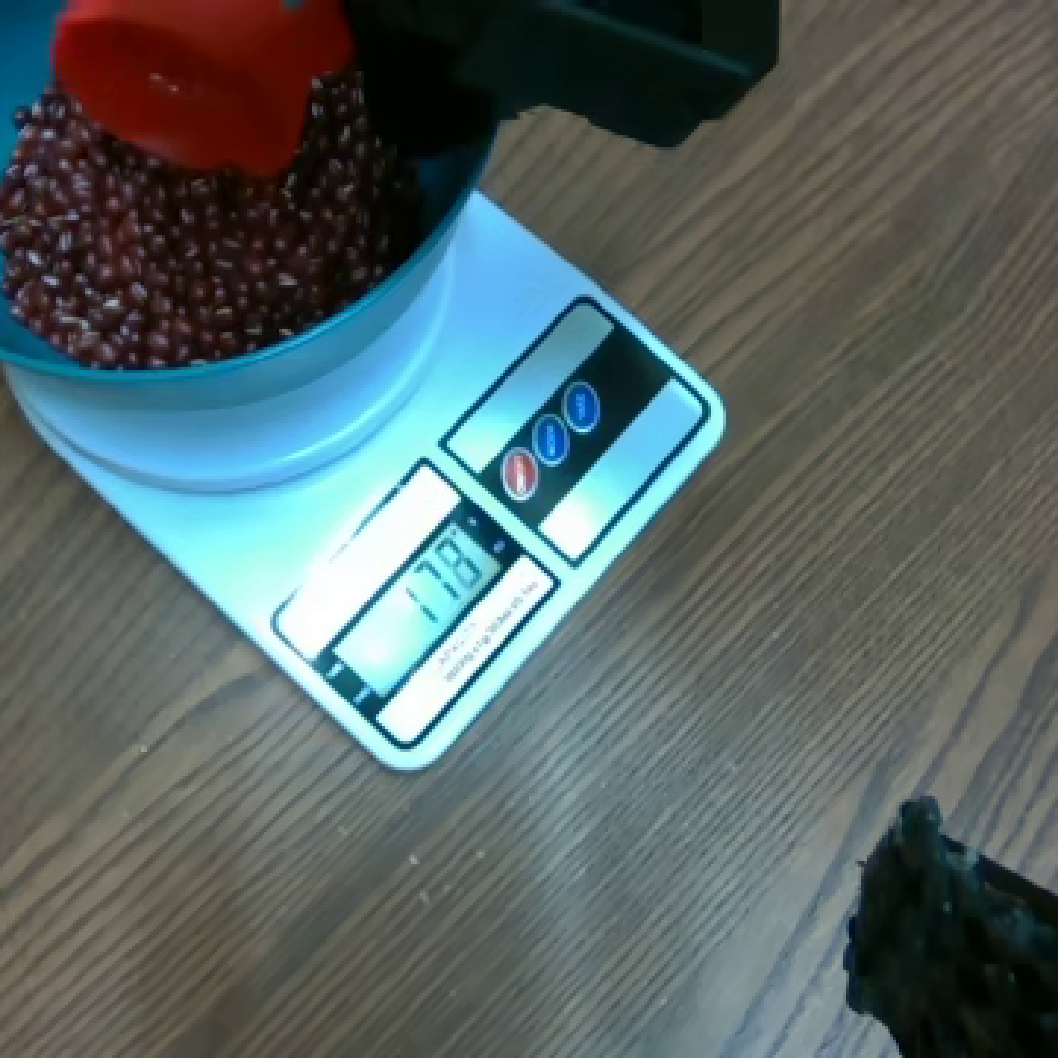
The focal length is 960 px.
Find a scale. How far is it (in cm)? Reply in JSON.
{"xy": [398, 509], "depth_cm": 28.2}
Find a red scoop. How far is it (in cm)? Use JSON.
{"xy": [221, 86], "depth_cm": 23.0}
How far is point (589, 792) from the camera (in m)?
0.282
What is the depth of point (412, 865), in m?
0.278
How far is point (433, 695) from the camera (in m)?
0.274
